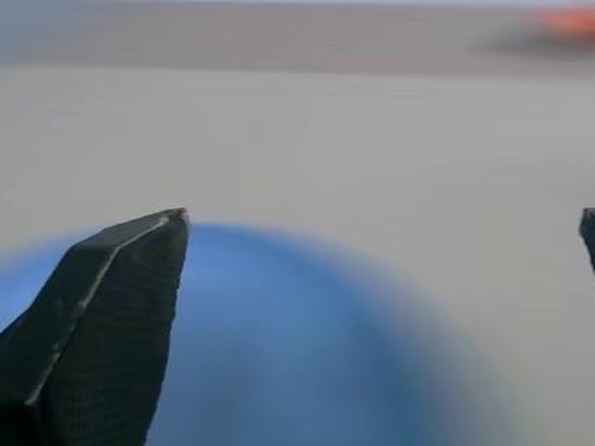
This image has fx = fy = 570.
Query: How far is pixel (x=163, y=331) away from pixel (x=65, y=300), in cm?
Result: Around 2.7 cm
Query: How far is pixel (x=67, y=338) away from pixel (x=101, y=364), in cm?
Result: Around 0.8 cm
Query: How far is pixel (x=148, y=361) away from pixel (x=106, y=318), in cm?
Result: Around 1.6 cm
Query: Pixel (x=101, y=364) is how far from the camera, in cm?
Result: Around 7.1 cm
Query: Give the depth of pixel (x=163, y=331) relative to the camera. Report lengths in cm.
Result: Around 9.3 cm
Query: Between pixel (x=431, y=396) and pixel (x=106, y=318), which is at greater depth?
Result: Pixel (x=431, y=396)
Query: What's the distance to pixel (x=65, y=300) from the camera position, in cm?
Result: Around 6.8 cm
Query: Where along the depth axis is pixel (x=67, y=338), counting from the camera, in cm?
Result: Around 6.4 cm
